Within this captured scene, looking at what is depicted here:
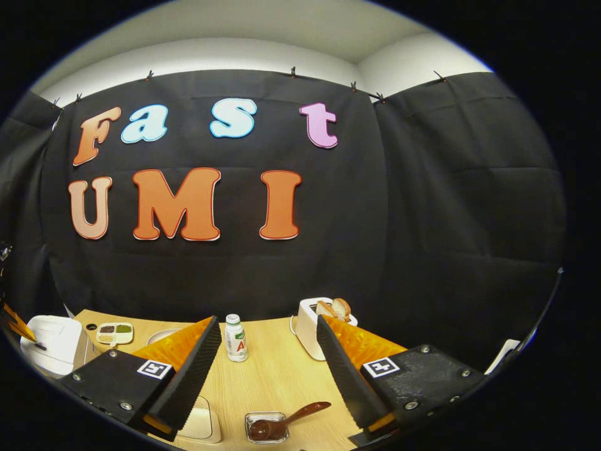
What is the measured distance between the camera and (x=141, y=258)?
1.948 ft

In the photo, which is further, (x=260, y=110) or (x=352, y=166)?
(x=352, y=166)

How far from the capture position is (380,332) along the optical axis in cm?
84.7

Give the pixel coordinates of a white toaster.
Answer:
(312,327)

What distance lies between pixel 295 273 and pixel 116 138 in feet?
3.413

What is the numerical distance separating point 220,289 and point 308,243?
1.409 feet

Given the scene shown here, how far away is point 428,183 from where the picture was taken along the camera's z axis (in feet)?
2.410

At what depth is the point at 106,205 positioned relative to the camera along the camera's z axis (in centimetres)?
51.2

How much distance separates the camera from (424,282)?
71.2cm

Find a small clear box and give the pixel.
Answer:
[265,427]

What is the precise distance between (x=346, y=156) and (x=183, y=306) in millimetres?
1060

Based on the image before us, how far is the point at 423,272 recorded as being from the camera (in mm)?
730

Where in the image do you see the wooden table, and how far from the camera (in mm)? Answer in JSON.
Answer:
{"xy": [272, 375], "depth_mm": 394}

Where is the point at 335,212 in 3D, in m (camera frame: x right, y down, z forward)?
(0.157, -0.068, 0.891)

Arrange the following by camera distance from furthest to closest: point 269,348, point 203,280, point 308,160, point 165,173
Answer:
1. point 308,160
2. point 203,280
3. point 165,173
4. point 269,348

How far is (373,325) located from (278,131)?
3.795 feet

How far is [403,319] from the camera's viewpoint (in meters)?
0.756

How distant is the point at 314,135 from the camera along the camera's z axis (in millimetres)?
828

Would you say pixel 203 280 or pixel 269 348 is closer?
pixel 269 348

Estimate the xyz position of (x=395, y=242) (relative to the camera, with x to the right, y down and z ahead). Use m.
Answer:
(0.465, 0.086, 0.893)
